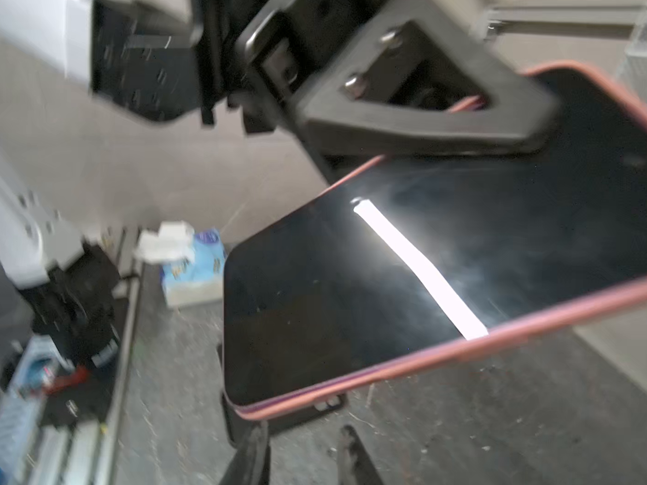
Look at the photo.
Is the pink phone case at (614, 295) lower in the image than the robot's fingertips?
no
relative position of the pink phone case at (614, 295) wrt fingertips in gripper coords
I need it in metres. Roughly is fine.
right by 0.07 meters / up by 0.05 meters / back by 0.00 meters
